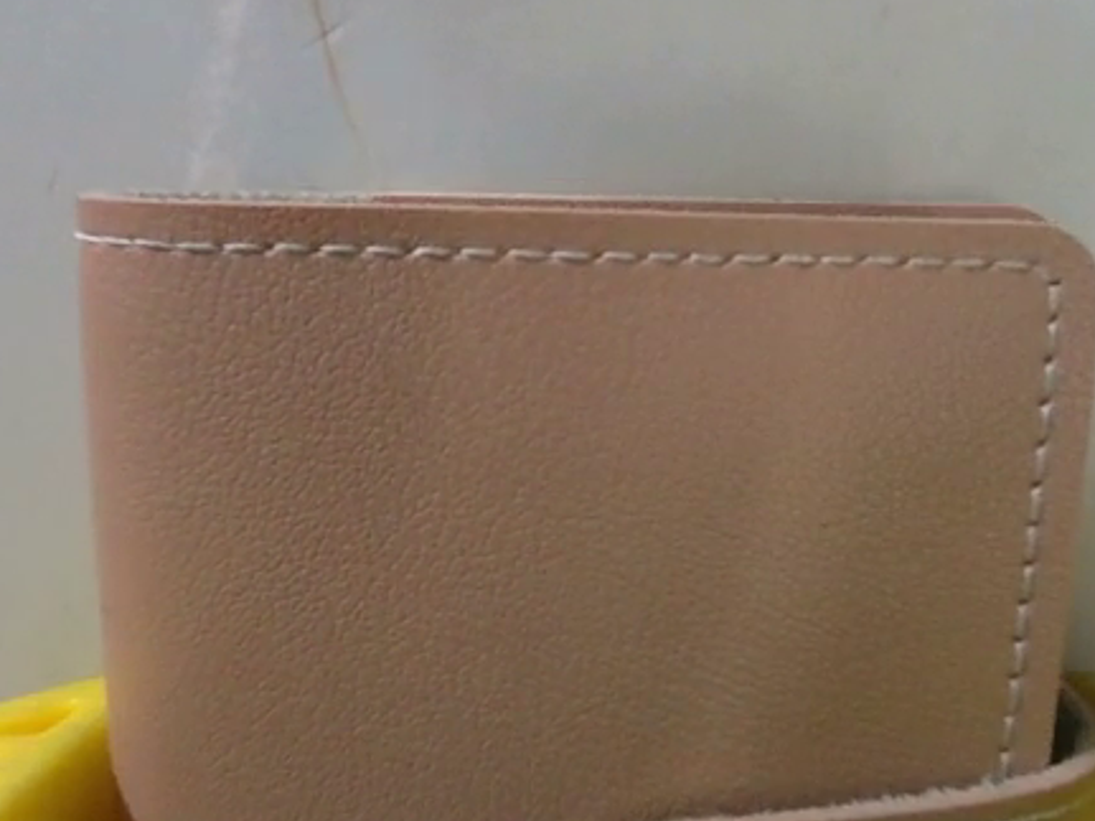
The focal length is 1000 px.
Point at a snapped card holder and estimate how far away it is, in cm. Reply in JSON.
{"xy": [557, 545], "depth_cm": 6.6}
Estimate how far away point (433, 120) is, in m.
0.084
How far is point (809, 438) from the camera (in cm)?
6.5
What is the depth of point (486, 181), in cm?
8.5
